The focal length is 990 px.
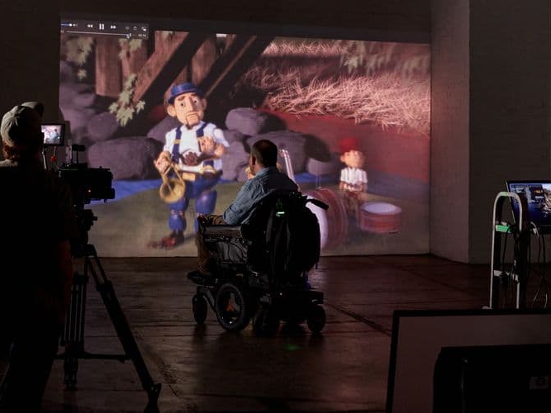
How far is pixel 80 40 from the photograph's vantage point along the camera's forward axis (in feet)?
35.6

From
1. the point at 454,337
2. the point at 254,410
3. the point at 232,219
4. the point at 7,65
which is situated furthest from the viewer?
the point at 7,65

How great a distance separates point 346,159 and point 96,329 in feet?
17.8

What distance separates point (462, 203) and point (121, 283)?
13.7 feet

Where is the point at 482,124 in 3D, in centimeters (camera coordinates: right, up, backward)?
(231, 92, -1112)

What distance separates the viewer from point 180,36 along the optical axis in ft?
36.6

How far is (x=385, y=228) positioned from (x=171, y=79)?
10.1ft

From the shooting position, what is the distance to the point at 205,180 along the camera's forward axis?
11323 mm

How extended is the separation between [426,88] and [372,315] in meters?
5.03

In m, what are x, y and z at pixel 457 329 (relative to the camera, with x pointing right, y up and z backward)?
(0.60, -0.41, -3.30)

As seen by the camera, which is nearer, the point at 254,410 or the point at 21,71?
the point at 254,410

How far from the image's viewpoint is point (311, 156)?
38.0ft

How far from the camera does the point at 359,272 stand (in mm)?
10278

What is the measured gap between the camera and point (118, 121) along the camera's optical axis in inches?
433

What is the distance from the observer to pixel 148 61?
11068 millimetres

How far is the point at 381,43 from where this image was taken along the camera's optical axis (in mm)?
11722

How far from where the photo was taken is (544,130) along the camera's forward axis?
11348 millimetres

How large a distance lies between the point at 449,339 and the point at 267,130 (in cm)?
825

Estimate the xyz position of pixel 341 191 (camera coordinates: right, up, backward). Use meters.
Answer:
(0.78, 0.18, -11.66)

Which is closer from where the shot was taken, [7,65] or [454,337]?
[454,337]

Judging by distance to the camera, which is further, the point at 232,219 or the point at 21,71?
the point at 21,71

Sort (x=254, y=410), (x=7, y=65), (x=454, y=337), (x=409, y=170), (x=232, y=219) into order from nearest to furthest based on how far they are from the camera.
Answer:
(x=454, y=337), (x=254, y=410), (x=232, y=219), (x=7, y=65), (x=409, y=170)

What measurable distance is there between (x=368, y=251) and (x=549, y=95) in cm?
276
